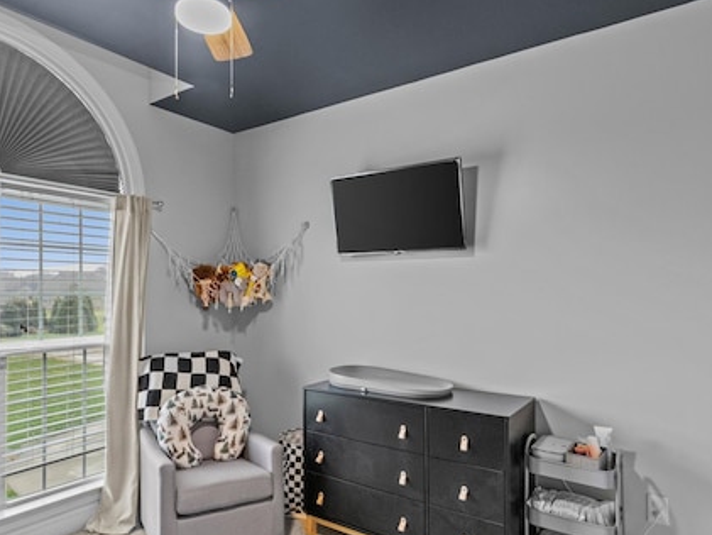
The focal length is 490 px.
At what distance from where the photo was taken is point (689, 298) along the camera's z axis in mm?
2180

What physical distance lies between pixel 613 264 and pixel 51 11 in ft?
9.62

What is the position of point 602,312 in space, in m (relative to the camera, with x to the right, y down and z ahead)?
(1.17, 0.22, 2.37)

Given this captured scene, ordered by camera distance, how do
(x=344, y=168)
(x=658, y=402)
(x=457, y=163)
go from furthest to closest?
(x=344, y=168), (x=457, y=163), (x=658, y=402)

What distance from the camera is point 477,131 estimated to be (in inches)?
109

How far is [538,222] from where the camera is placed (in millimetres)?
2562

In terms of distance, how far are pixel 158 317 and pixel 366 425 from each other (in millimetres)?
1605

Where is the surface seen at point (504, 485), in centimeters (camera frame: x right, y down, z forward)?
(66, 97, 217)

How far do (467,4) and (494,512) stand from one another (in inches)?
88.9

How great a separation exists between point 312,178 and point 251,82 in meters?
0.72

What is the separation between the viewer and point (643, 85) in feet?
7.62

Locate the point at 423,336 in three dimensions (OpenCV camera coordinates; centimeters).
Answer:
(40, 41, 290)

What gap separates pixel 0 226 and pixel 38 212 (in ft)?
0.68

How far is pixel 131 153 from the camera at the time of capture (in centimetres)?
308

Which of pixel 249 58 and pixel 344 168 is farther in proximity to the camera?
pixel 344 168

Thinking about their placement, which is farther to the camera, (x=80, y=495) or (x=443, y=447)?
(x=80, y=495)

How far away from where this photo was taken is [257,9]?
230 centimetres

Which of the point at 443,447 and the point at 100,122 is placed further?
the point at 100,122

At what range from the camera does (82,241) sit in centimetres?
292

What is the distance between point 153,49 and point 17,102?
0.76m

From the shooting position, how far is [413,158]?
118 inches

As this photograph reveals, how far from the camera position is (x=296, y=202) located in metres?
3.47

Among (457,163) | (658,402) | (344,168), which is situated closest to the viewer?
(658,402)
